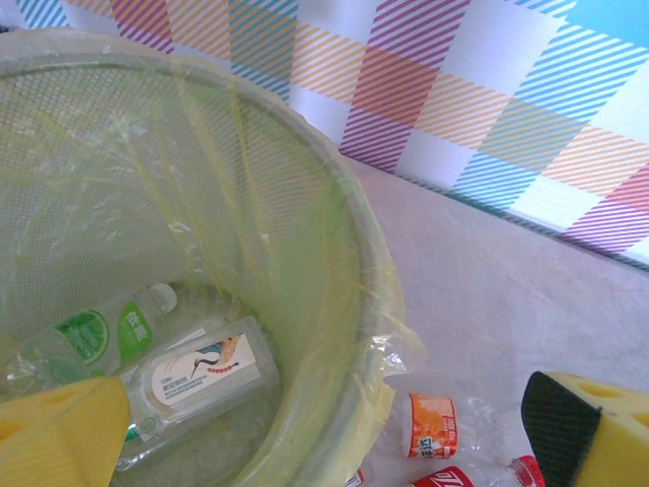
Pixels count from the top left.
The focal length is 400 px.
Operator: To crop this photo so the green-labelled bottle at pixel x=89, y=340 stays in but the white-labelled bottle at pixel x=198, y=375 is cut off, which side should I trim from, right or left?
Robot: Right.
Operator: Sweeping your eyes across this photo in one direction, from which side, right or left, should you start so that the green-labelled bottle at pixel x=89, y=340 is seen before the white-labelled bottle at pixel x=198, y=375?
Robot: Left.
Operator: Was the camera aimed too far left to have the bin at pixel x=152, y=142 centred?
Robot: No.
